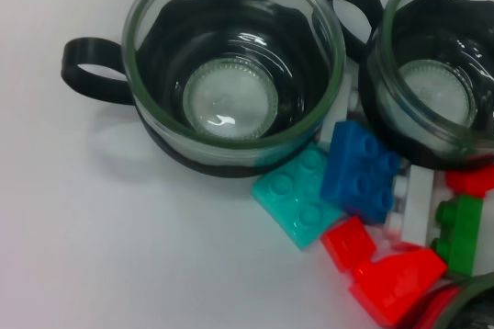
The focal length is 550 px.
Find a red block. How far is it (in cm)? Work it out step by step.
Location: (347, 242)
Edge pixels: (331, 255), (367, 233)
Size in the image = √((367 − 331)² + (255 − 233)²) = 42 px
Physical size ≈ 1.6 cm
Depth = focal length × physical size / size in the image = 550 × 1.6 / 42 = 21.0 cm
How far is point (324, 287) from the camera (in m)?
0.214
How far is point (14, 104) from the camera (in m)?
0.219
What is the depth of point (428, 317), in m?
0.180
